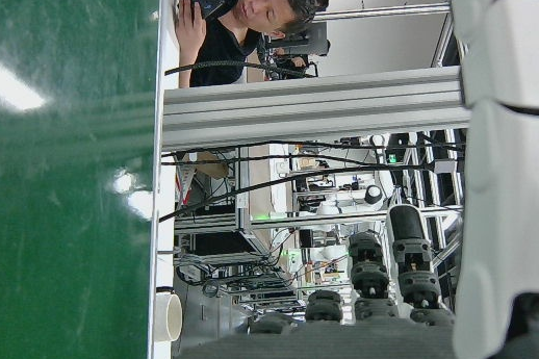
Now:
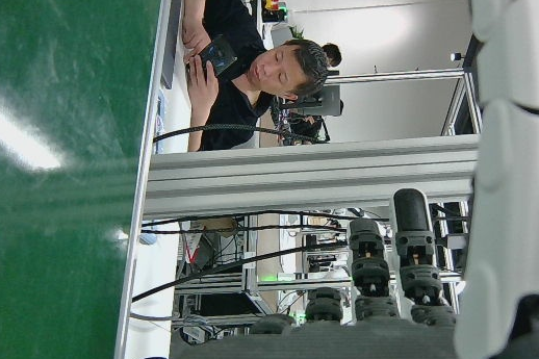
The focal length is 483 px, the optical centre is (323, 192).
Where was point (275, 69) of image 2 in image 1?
[263, 6]
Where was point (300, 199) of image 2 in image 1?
[296, 129]
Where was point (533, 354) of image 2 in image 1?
on the gripper
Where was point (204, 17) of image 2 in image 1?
out of view
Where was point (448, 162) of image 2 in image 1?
[436, 93]
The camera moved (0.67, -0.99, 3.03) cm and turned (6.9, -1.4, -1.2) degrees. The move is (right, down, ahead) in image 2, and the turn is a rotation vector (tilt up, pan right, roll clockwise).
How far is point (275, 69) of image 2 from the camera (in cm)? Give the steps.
Match in image 1: (263, 6)
Lens distortion: small
Without the rotation = (263, 6) rotated by (-6.9, 1.4, 1.2) degrees = (280, 69)
Shift in x = 280 − 275 = 5 px, too small to triangulate
Depth by eye ≈ 144.4 cm
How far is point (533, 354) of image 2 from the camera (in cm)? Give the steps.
Match in image 1: it moves with the camera, so can't triangulate
Depth by eye ≈ 6.2 cm
